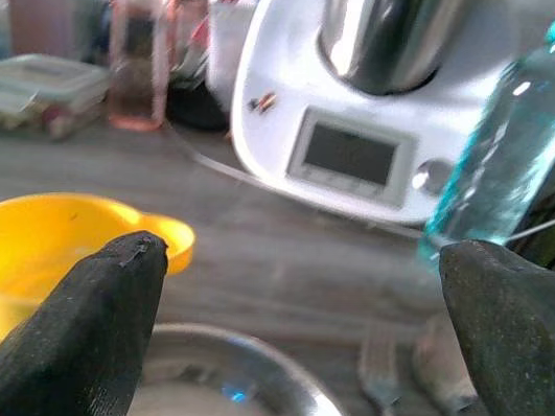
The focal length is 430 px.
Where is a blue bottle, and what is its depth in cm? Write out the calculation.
Location: (541, 97)
Edges: (479, 123), (552, 163)
Size in the image = sqrt((552 - 479)^2 + (163 - 123)^2) = 83 px
Real size ≈ 6.5 cm
Distance = focal length * real size / size in the image = 430 * 6.5 / 83 = 33.7 cm
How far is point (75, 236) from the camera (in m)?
0.272
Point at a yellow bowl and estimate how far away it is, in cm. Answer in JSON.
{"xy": [30, 250], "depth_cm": 25.9}
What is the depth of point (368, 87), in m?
0.459
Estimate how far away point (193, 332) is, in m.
0.223
